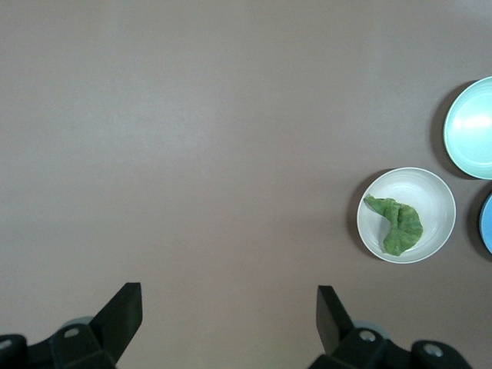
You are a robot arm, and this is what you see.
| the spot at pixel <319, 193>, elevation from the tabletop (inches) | 0.0 |
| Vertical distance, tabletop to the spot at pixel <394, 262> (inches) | 0.9 |
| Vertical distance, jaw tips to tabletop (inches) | 18.1 |
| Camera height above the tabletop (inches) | 24.2 |
